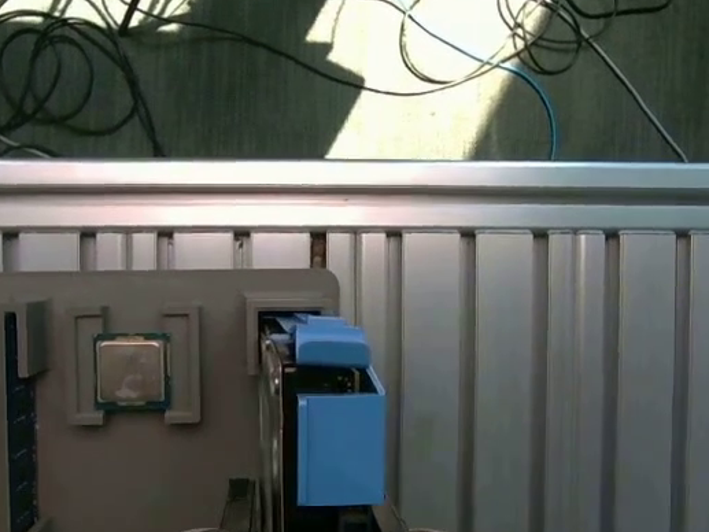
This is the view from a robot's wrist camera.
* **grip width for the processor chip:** 34 mm.
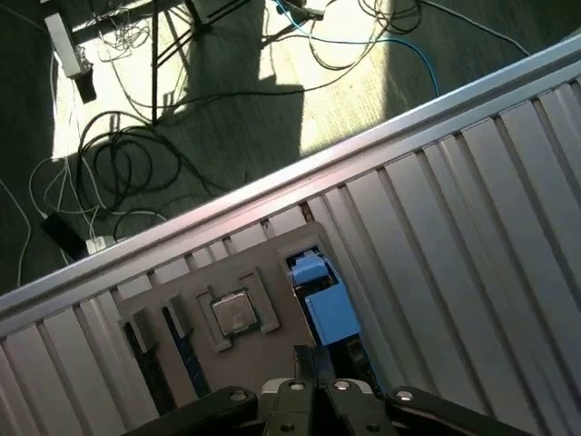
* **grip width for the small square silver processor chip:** 33 mm.
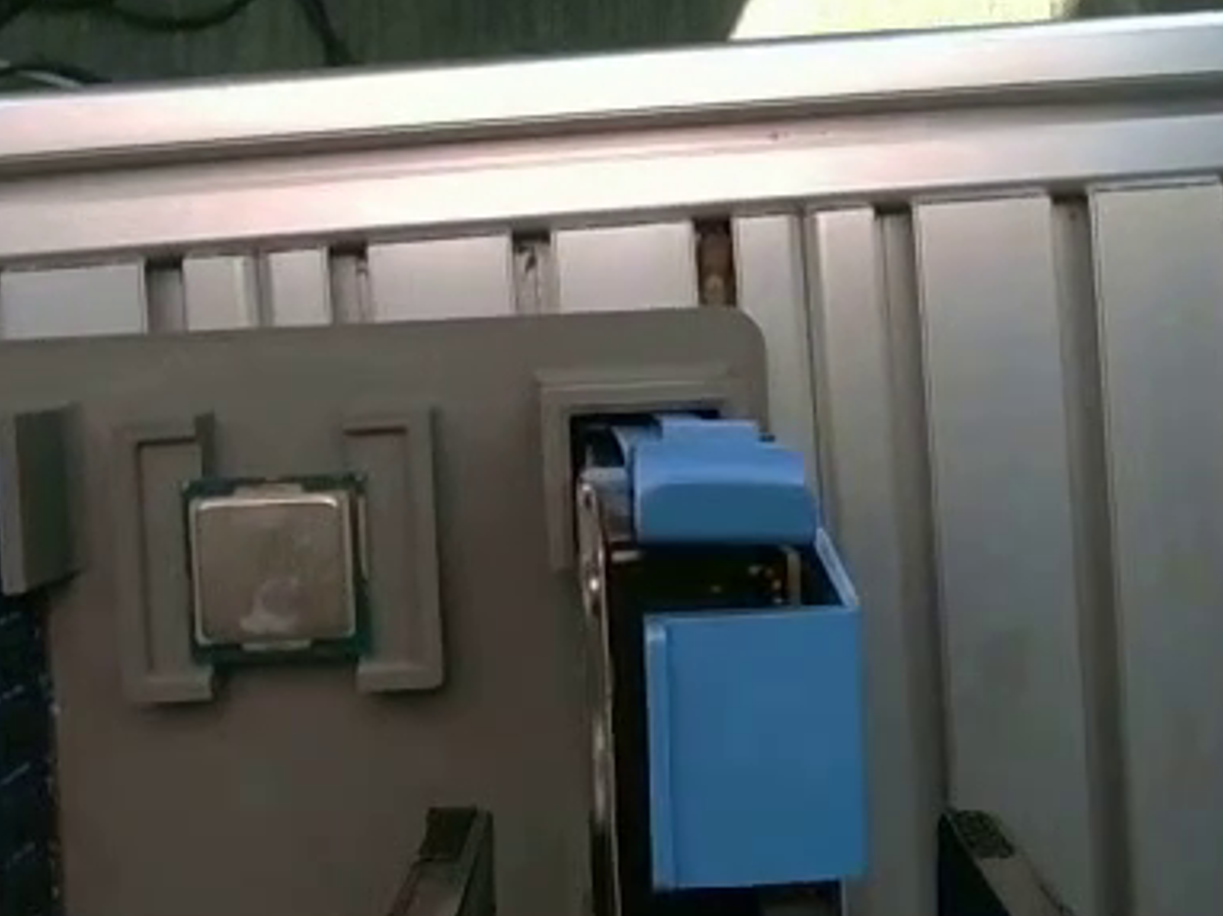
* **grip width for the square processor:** 34 mm.
